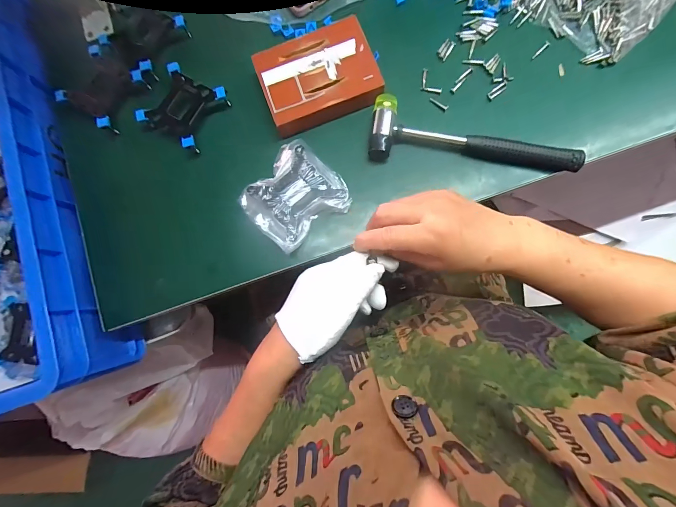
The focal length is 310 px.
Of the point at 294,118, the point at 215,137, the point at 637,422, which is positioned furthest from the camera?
the point at 215,137

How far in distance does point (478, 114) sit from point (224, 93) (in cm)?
31.5

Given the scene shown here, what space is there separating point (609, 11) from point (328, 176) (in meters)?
0.40

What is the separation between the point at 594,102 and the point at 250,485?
54.6 cm

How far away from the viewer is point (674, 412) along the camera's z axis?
0.498 ft

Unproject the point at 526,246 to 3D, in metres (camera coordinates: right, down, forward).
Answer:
(0.177, -0.007, 0.292)

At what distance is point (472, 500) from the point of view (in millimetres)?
146

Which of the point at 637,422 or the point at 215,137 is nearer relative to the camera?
the point at 637,422

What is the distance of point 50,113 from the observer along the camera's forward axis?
17.69 inches

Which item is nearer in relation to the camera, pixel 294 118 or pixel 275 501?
pixel 275 501

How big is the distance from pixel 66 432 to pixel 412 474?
841mm

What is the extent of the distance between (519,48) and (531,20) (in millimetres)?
41

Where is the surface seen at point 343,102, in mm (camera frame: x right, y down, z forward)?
(7, -180, 372)

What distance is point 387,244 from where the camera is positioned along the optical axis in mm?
288

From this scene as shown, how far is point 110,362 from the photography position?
40.0 centimetres

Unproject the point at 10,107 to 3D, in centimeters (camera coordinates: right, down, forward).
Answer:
(-41.0, -18.2, 39.0)

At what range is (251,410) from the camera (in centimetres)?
30.4

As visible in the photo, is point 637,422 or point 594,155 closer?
point 637,422

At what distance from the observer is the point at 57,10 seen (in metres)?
0.45

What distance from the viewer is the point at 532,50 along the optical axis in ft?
1.27

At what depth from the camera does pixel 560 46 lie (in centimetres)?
38.5

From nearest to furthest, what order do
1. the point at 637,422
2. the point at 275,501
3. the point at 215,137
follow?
the point at 637,422 → the point at 275,501 → the point at 215,137

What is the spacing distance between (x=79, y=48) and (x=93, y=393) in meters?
0.62
